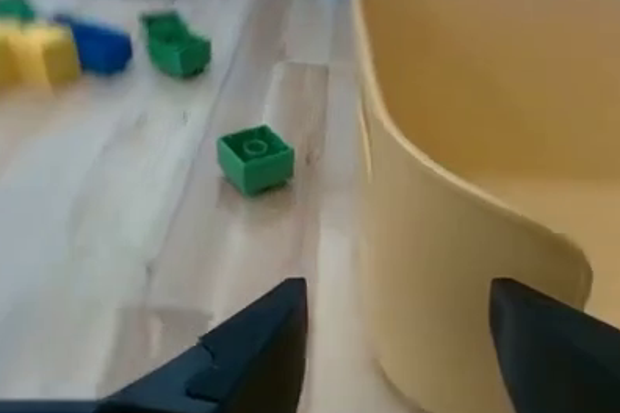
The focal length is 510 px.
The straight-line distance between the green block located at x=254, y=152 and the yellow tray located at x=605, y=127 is 204 mm.
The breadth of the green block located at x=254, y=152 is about 39 mm.
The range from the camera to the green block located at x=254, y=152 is 274 mm.
